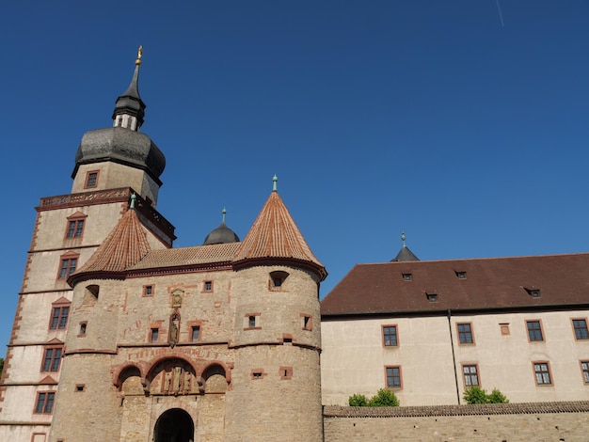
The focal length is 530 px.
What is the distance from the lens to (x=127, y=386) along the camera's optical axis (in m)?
24.6

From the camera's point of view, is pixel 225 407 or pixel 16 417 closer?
pixel 225 407

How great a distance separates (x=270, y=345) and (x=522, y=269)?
19201 millimetres

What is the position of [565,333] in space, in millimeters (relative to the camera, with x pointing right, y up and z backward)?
(15022, -6244, -29328)

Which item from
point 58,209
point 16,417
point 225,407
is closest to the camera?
point 225,407

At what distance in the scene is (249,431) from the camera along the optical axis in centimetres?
2144

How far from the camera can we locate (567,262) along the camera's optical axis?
34.0 meters

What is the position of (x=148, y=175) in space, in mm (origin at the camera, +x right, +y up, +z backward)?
(-9913, 3092, -35781)

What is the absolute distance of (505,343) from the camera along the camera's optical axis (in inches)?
1156

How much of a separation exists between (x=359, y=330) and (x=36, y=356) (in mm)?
18126

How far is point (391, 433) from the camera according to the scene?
23125 mm

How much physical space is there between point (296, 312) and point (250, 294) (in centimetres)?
227

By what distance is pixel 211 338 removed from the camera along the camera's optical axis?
24.3 metres

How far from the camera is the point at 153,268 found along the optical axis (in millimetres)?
26297

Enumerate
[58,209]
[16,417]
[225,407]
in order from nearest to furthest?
[225,407] → [16,417] → [58,209]

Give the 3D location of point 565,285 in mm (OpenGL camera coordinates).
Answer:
(16199, -3846, -31516)

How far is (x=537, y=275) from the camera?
32969 millimetres

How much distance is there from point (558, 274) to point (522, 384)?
8.22m

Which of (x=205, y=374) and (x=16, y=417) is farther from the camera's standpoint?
(x=16, y=417)

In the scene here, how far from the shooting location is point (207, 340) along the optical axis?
2423 cm

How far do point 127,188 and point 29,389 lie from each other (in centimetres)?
1240

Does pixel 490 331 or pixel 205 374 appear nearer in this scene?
pixel 205 374

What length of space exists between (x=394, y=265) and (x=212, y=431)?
17338 millimetres
